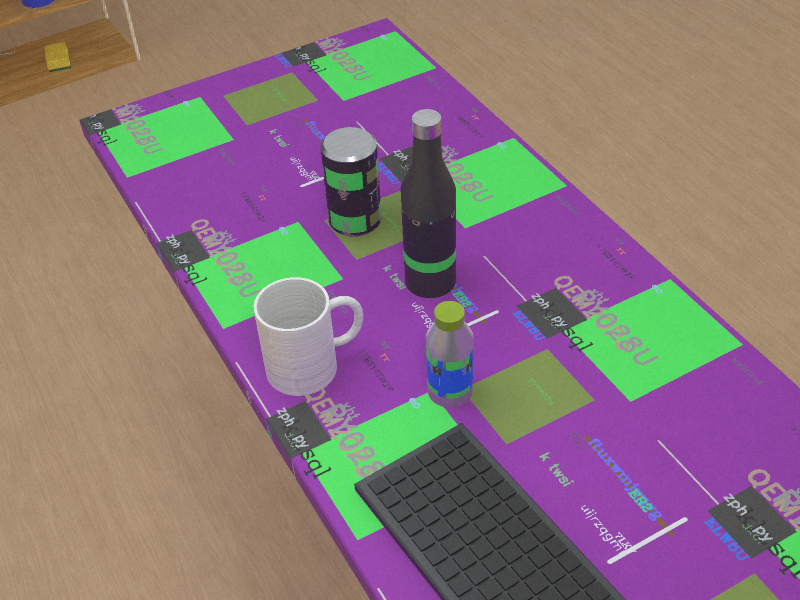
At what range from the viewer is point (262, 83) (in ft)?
5.152

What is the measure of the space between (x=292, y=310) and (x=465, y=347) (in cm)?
20.5

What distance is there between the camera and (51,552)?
6.121ft

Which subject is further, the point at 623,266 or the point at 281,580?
the point at 281,580

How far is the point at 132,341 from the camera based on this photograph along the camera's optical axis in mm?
2214

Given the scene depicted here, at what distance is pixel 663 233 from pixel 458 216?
3.803ft

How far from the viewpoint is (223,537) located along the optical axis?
1.874m

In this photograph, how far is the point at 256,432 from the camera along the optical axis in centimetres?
203.4

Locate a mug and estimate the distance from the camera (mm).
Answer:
[304, 347], 1098 mm

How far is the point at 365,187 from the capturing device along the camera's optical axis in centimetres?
127.3

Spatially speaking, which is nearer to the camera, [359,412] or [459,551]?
[459,551]

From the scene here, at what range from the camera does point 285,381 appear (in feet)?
3.724

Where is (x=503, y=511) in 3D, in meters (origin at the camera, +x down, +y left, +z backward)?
(0.199, -0.098, -1.016)

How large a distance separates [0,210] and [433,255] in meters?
1.658

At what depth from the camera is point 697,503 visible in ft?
3.394

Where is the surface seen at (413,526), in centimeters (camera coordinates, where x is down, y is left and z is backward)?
(21.2, -1.3, -100.9)

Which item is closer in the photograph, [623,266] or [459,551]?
[459,551]

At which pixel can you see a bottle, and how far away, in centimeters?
(428, 212), 115.3 centimeters

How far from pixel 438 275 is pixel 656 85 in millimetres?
1765
